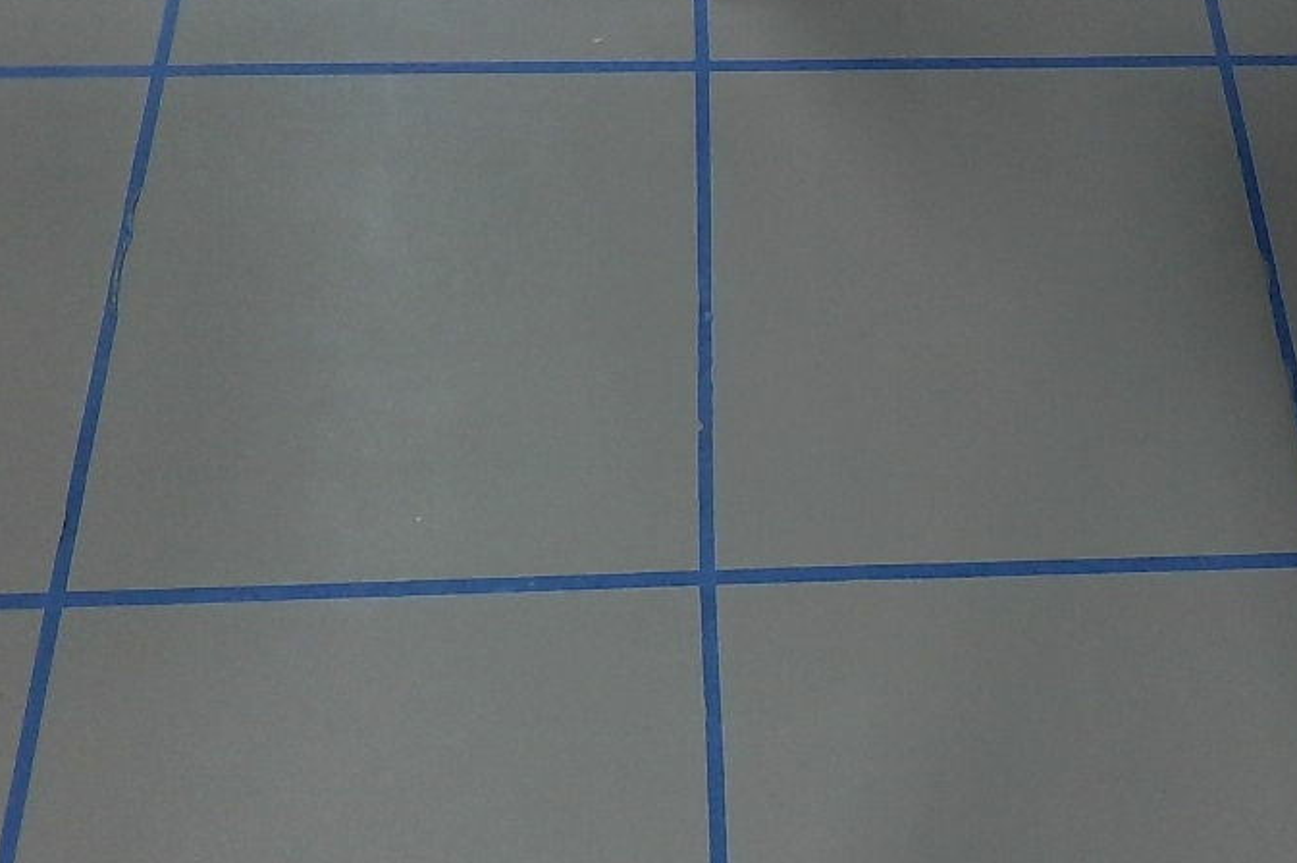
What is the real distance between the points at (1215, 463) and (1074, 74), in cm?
32.5
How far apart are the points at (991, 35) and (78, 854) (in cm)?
82.1
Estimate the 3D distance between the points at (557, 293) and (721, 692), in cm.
29.7
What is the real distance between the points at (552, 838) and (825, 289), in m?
0.398
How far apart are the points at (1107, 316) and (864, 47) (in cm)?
28.0
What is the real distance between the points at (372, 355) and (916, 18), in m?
0.479
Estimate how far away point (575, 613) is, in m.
0.818
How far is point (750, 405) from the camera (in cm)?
88.0
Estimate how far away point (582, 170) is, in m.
0.954
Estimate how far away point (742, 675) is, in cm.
80.8
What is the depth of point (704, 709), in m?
0.803
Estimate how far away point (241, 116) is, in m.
0.961
